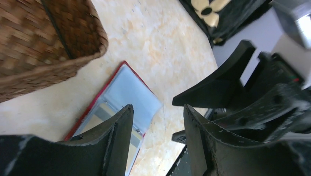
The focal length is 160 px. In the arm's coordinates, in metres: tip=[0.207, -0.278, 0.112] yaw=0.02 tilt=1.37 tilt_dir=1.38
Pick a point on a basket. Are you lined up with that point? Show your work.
Basket: pixel (36, 40)
Going straight down, the gripper lands at: (102, 122)
Offset right in the image ≈ -0.097 m
Offset up in the image ≈ 0.074 m
Image right, in the arm's axes = (cos(yaw), sin(yaw)) = (cos(0.02), sin(0.02)) = (1.000, 0.020)
Image up, in the arm's axes = (-sin(yaw), cos(yaw)) = (-0.020, 1.000)
Move = offset right * image right + offset up * image up = -0.097 * (1.000, 0.020) + 0.074 * (-0.020, 1.000) = (-0.098, 0.072) m
New position = tip + move = (0.207, -0.278) + (-0.098, 0.072) = (0.109, -0.206) m
Distance to move = sqrt((-0.098)^2 + 0.072^2) = 0.122 m
Lined up (within 0.02 m)? 0.122 >= 0.02, so no
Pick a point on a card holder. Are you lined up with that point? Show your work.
Card holder: pixel (128, 91)
Going straight down, the gripper lands at: (102, 122)
Offset right in the image ≈ 0.028 m
Offset up in the image ≈ 0.049 m
Image right, in the arm's axes = (cos(yaw), sin(yaw)) = (cos(0.02), sin(0.02)) = (1.000, 0.020)
Image up, in the arm's axes = (-sin(yaw), cos(yaw)) = (-0.020, 1.000)
Move = offset right * image right + offset up * image up = 0.028 * (1.000, 0.020) + 0.049 * (-0.020, 1.000) = (0.027, 0.050) m
New position = tip + move = (0.207, -0.278) + (0.027, 0.050) = (0.234, -0.228) m
Distance to move = sqrt(0.027^2 + 0.050^2) = 0.057 m
Lined up (within 0.02 m)? 0.057 >= 0.02, so no
